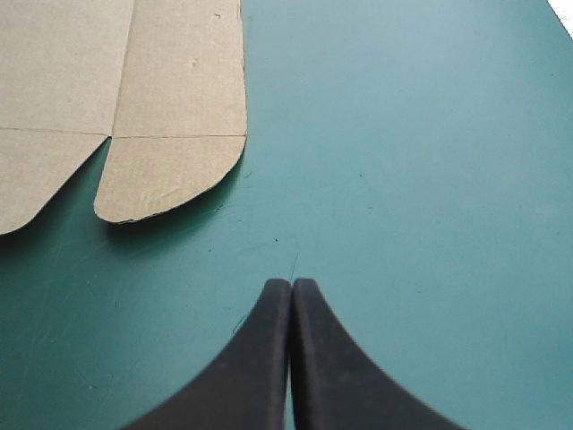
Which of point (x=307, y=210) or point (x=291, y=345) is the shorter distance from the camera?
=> point (x=291, y=345)
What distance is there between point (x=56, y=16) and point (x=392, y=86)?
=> ~0.305 metres
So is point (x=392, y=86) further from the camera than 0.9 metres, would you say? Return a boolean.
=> false
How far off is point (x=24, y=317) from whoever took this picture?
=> ~0.249 metres
